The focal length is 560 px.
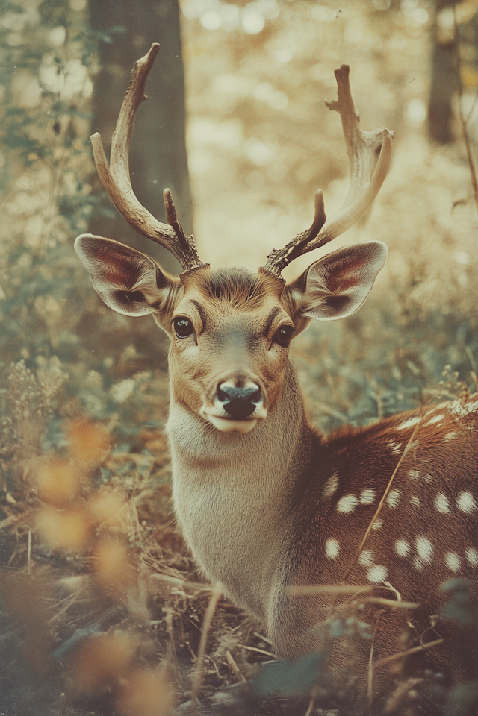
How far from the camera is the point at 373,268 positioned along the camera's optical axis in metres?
2.08

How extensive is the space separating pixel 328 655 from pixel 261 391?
3.16ft

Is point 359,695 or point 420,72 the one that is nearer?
point 359,695

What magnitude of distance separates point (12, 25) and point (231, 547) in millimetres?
2308

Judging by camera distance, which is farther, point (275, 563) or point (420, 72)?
point (420, 72)

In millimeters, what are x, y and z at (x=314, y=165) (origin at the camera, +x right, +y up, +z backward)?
(345, 885, -2574)

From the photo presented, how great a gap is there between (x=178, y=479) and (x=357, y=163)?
57.8 inches

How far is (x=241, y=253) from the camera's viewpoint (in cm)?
258

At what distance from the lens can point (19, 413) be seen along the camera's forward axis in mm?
2365

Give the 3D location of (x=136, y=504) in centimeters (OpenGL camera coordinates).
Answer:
(-45, -64, -243)

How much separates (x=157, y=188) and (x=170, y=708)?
7.07 ft

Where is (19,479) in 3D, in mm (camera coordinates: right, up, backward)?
(-917, -511, -2342)

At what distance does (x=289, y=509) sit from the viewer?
6.91 feet

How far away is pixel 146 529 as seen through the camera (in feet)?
8.00

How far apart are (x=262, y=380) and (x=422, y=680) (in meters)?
1.18

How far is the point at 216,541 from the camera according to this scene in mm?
2072

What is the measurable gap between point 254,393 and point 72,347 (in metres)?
1.10

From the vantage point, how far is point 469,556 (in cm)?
192

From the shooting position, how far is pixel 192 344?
1.93m

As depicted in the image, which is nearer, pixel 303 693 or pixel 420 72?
pixel 303 693

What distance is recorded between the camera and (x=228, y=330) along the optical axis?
73.9 inches
